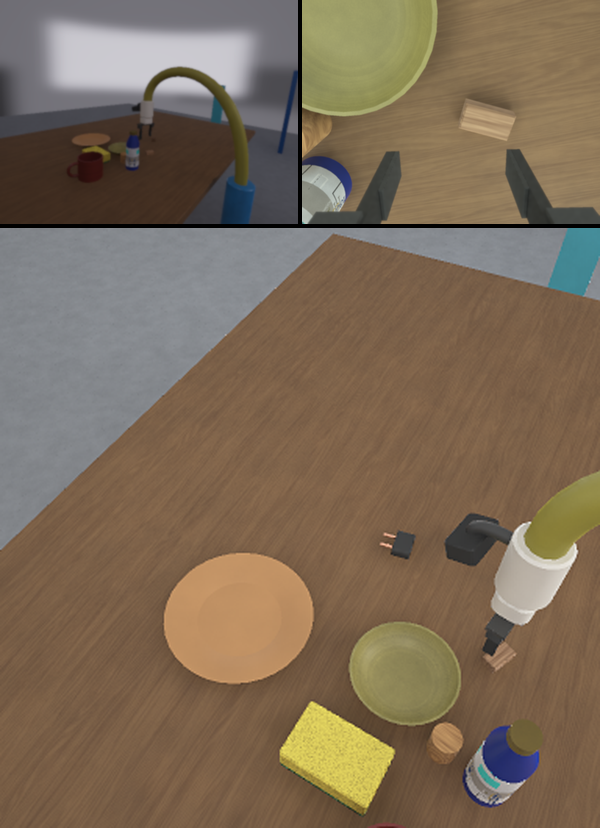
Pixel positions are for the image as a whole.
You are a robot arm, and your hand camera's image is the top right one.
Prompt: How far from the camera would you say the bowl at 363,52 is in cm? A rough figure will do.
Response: around 19 centimeters

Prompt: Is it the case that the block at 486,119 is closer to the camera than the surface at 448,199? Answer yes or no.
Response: yes

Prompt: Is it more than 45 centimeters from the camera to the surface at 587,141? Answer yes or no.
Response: no

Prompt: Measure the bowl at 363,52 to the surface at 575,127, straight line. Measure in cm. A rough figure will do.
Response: around 18 centimeters

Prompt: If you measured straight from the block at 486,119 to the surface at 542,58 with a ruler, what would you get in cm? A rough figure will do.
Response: around 6 centimeters

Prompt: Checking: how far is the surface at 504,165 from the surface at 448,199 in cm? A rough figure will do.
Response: around 6 centimeters

